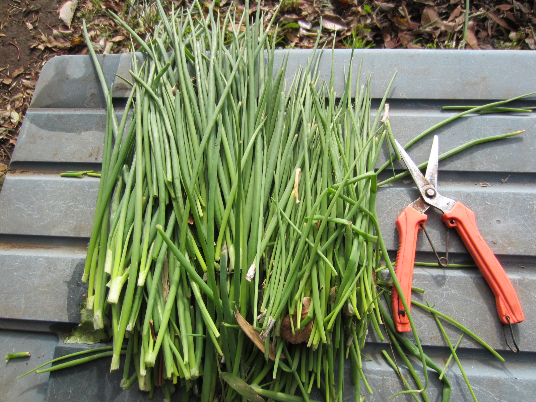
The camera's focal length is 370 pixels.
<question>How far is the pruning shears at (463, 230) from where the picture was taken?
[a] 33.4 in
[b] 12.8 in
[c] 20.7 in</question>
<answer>[b] 12.8 in</answer>
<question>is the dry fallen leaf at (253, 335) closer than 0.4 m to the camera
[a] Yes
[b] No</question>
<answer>[a] Yes</answer>
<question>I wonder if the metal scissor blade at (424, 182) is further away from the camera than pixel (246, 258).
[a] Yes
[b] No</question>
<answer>[a] Yes</answer>
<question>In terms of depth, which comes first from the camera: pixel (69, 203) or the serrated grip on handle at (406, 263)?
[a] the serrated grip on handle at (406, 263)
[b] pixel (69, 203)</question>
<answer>[a] the serrated grip on handle at (406, 263)</answer>
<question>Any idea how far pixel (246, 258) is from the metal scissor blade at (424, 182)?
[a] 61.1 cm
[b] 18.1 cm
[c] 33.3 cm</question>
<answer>[b] 18.1 cm</answer>
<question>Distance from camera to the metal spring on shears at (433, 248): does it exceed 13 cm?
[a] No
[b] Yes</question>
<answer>[b] Yes</answer>
